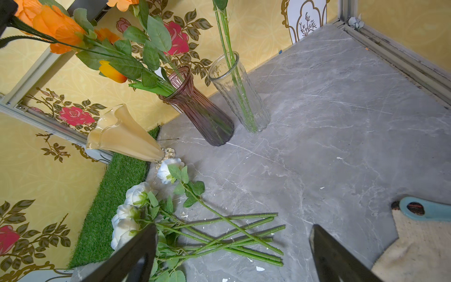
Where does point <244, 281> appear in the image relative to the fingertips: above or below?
below
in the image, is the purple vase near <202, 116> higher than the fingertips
yes
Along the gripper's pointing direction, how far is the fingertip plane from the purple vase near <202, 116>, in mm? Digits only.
338
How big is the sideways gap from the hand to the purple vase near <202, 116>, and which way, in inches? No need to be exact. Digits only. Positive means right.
-3
